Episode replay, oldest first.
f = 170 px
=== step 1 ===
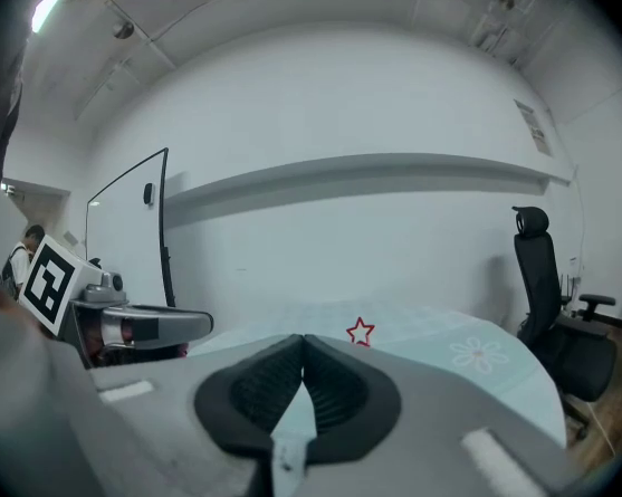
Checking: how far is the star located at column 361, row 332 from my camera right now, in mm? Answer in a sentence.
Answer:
It's 224 millimeters away.
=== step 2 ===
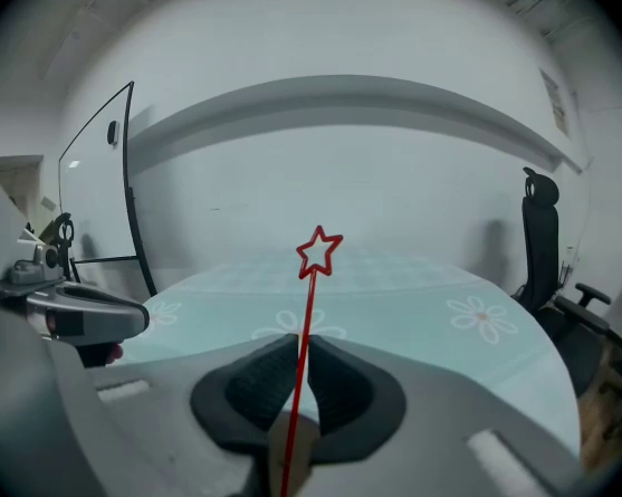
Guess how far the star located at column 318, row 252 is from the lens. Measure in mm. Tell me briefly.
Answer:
Close to 724 millimeters.
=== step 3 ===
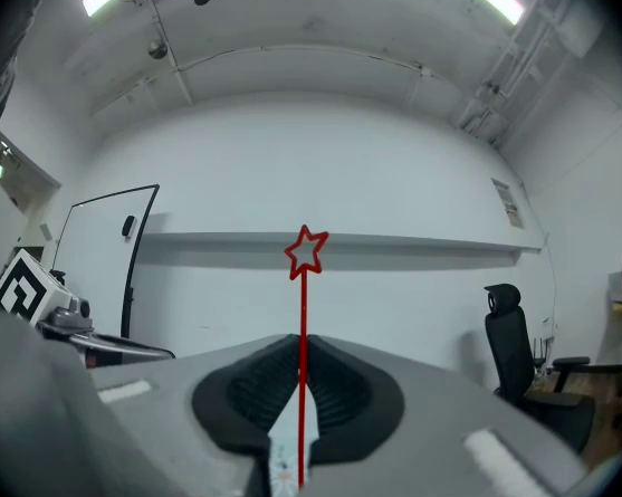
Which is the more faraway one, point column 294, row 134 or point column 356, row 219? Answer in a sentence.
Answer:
Point column 294, row 134 is deeper.
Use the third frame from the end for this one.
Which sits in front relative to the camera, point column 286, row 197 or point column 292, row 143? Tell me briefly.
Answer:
Point column 292, row 143, I think.
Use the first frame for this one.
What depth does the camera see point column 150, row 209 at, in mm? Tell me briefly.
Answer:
Roughly 676 millimeters.
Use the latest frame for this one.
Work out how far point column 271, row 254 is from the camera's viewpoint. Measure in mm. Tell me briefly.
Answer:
Approximately 940 millimeters.
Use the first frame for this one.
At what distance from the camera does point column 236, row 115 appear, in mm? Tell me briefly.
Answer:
Somewhere near 797 millimeters.
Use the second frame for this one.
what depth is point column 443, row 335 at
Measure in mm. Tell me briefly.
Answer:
Estimated at 237 millimeters.
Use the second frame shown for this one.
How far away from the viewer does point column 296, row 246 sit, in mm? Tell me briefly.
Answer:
About 842 millimeters.
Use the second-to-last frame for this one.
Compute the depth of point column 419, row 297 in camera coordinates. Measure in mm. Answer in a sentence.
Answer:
The depth is 356 millimeters.
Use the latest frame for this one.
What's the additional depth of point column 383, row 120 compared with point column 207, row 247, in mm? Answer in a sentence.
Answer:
Point column 383, row 120 is farther by 346 millimeters.
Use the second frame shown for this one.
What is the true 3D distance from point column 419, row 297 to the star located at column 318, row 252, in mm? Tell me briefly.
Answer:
Around 441 millimeters.
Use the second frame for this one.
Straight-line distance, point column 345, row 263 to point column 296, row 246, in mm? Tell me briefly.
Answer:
Straight line: 320 millimeters.
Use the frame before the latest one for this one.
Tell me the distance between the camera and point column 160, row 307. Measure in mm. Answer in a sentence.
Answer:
It's 354 millimeters away.
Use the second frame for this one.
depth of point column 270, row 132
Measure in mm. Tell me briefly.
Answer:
694 millimeters or so.
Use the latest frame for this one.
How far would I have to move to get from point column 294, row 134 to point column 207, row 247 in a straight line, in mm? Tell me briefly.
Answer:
Just about 974 millimeters.
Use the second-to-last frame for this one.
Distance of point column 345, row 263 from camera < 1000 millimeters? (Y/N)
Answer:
Y
